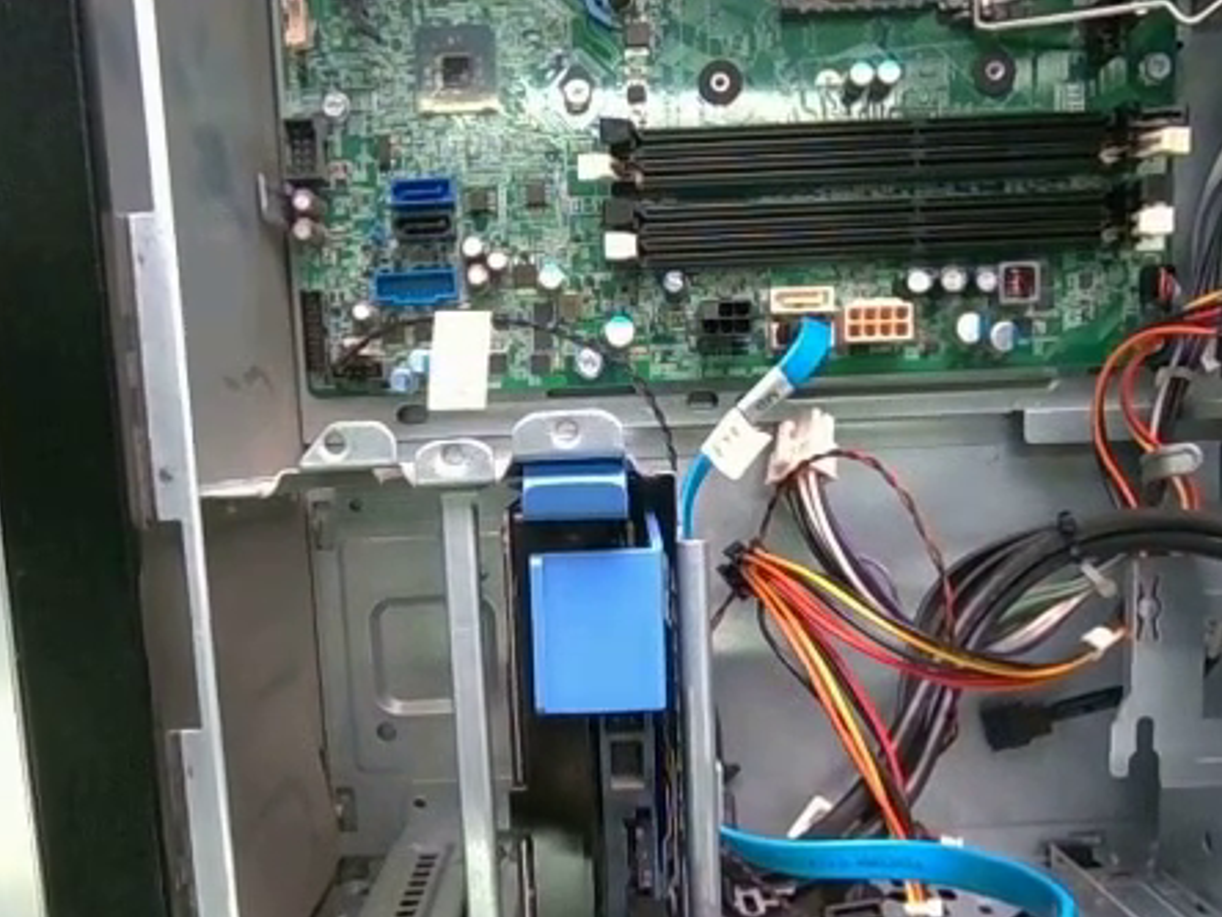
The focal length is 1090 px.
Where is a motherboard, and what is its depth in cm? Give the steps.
Position in the image: (664, 136)
Endpoints: (287, 155), (1171, 155)
Span in pixels = 1171 - 287 = 884 px
Actual span ≈ 23.8 cm
Distance from the camera = focal length * actual span / span in pixels = 1090 * 23.8 / 884 = 29.3 cm
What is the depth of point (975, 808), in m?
0.343
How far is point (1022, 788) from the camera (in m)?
0.342
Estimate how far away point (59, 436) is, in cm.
15.6
